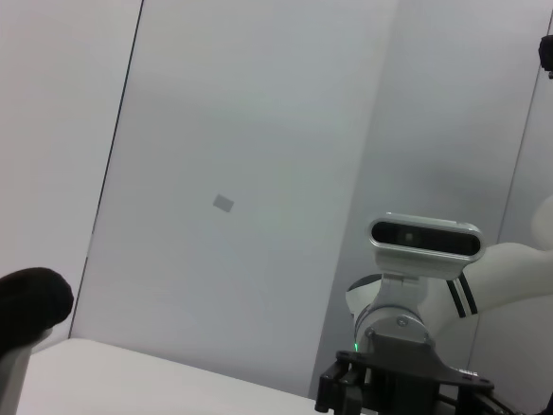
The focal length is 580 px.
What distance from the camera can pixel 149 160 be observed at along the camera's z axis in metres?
0.840

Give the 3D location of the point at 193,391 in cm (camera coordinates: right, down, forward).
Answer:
(-10.8, 24.1, 75.7)

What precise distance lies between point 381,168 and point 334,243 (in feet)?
1.601

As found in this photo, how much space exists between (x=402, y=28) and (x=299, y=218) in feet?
2.174

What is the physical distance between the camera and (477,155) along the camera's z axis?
1275mm

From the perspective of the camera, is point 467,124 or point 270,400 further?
point 467,124

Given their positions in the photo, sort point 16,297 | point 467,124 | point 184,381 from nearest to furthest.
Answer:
point 16,297 < point 184,381 < point 467,124

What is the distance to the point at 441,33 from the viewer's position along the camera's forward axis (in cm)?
128.8

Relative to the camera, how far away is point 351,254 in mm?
1275

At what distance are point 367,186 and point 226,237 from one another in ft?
1.734

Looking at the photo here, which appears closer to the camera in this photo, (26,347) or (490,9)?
(26,347)

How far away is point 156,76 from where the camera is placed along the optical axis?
2.748ft

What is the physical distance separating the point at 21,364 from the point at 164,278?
0.570 m

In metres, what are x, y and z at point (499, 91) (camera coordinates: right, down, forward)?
(0.486, -0.253, 1.278)

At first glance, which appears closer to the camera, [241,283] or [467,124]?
[241,283]

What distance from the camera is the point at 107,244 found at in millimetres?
844

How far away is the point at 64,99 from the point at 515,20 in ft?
3.333

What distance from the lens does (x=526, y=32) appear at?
1283 mm

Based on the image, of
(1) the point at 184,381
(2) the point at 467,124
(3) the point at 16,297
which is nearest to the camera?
(3) the point at 16,297

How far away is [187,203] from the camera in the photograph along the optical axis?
0.841 metres

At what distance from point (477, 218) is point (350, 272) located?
0.984ft

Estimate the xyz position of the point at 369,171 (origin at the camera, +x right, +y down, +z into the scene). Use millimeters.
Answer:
(207, -81, 1284)

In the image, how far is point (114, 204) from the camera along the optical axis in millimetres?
842
